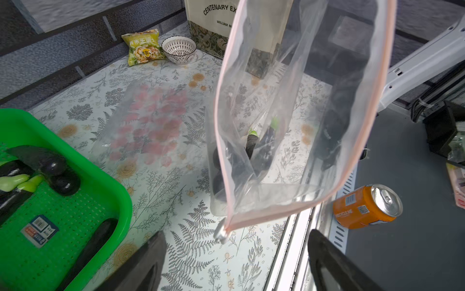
To get the eggplant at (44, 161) closer to the gripper, should someone slide it right or left in the camera image? Right.
After a vertical cut through the gripper's center, which piece, left or right, should I keep to get rid of the eggplant? Right.
